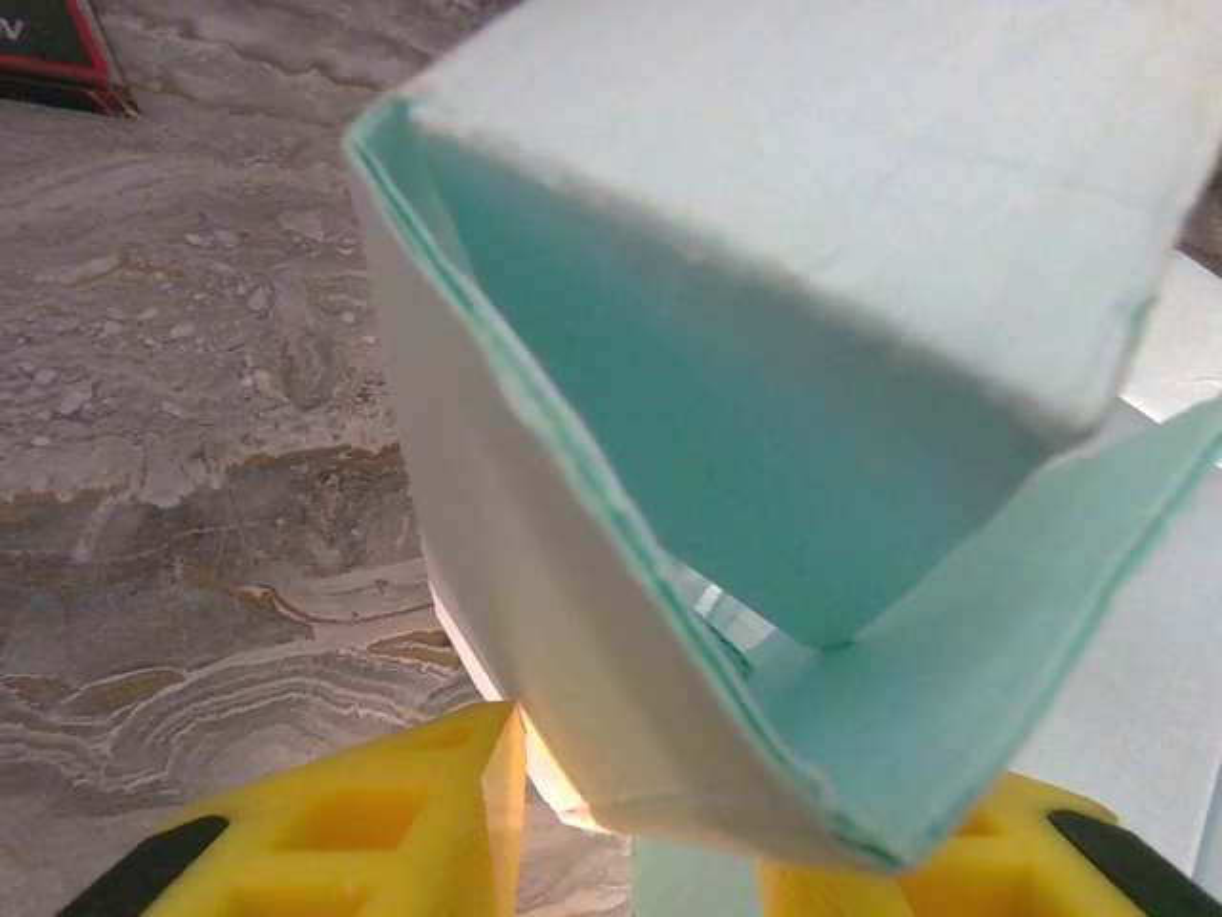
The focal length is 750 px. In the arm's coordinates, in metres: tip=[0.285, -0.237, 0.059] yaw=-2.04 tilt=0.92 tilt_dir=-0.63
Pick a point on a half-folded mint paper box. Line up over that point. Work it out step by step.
Half-folded mint paper box: pixel (804, 363)
Going straight down, the gripper lands at: (581, 766)
Gap right in the picture ≈ 0.003 m
Gap up in the picture ≈ 0.021 m
Picture right, in the arm's axes = (cos(yaw), sin(yaw)) = (cos(-2.04), sin(-2.04)) = (-0.452, -0.892)
Picture up, in the arm's axes = (-sin(yaw), cos(yaw)) = (0.892, -0.452)
Move = gap right · picture right + gap up · picture up = 0.003 · (-0.452, -0.892) + 0.021 · (0.892, -0.452) = (0.017, -0.012) m
Target = tip + move = (0.285, -0.237) + (0.017, -0.012) = (0.302, -0.249) m
Distance to move = √(0.017² + (-0.012)²) = 0.021 m
Lined up already (within 0.02 m)? 0.021 ≥ 0.02, so no
